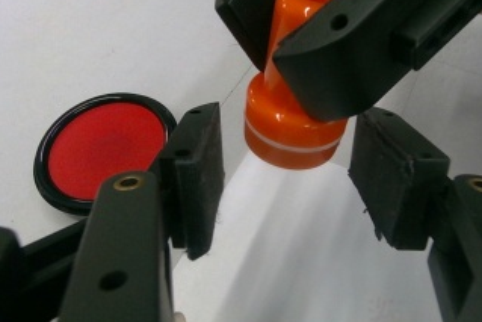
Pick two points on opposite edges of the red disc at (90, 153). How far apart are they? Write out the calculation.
True span ~ 5.6 cm
Opposite edges: (49, 176), (156, 117)
Span in the image = sqrt((156 - 49)**2 + (176 - 117)**2) = 122 px
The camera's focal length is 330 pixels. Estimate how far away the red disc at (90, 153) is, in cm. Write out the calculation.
Distance from the camera = focal length * true span / span in the image = 330 * 5.6 / 122 = 15.1 cm
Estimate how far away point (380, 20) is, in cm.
6.1
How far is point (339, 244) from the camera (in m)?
0.144
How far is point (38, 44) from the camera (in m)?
0.216
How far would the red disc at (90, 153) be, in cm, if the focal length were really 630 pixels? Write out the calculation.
Distance from the camera = focal length * true span / span in the image = 630 * 5.6 / 122 = 28.9 cm
